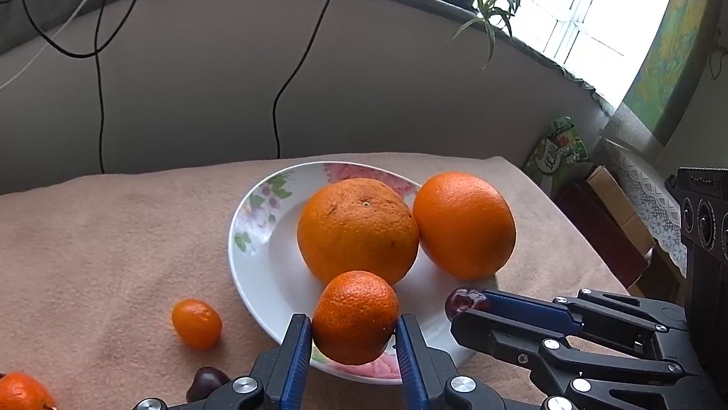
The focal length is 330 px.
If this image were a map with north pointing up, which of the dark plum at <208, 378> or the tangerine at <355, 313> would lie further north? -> The tangerine
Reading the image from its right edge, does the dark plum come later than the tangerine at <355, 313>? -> Yes
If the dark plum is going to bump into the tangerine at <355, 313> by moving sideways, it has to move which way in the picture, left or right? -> Right
